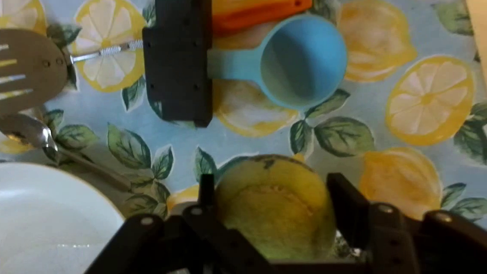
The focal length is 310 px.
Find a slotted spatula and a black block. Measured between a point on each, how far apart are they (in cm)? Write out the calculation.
Slotted spatula: pixel (8, 69), depth ~ 27.1 cm
Black block: pixel (179, 61), depth ~ 23.2 cm
Difference across the image ~ 15.2 cm
Depth difference = 27.1 - 23.2 = 3.9 cm
Straight-line distance = sqrt(difference across the image**2 + depth difference**2) = sqrt(15.2**2 + 3.9**2) = 15.7 cm
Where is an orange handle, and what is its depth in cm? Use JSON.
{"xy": [259, 13], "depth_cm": 26.0}
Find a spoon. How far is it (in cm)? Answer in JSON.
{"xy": [28, 129], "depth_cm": 28.5}
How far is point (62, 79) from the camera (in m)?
0.287
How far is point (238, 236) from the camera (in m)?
0.099
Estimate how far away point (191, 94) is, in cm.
24.0
